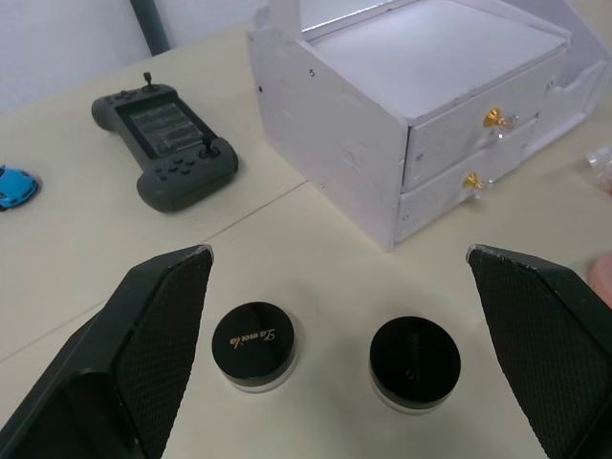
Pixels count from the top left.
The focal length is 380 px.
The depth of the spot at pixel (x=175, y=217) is 34.6 centimetres.
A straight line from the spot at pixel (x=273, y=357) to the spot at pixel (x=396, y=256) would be 13.0 centimetres long.
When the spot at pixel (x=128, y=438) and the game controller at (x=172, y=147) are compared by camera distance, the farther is the game controller at (x=172, y=147).
